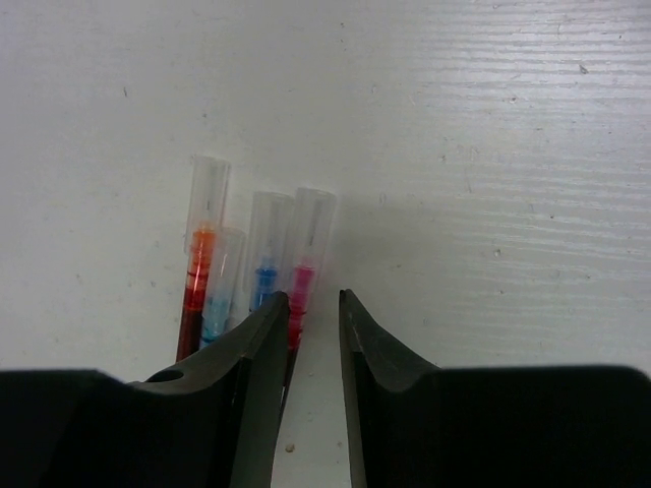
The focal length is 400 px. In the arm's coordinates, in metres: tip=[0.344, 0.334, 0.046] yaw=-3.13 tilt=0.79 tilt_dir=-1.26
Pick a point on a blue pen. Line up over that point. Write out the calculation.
Blue pen: at (272, 207)
Spot straight below the gripper: (326, 288)
Offset right in the image ≈ -0.022 m
Offset up in the image ≈ 0.032 m
Image right, in the arm's axes = (cos(yaw), sin(yaw)) = (cos(-3.13), sin(-3.13)) = (-1.000, -0.012)
Image up, in the arm's axes = (-sin(yaw), cos(yaw)) = (0.012, -1.000)
Move = offset right × image right + offset up × image up = -0.022 × (-1.000, -0.012) + 0.032 × (0.012, -1.000) = (0.022, -0.032) m
New position = tip + move = (0.344, 0.334) + (0.022, -0.032) = (0.366, 0.302) m
Length of the move = √(0.022² + (-0.032)²) = 0.039 m
Lined up to begin with (within 0.02 m)? 0.039 ≥ 0.02, so no
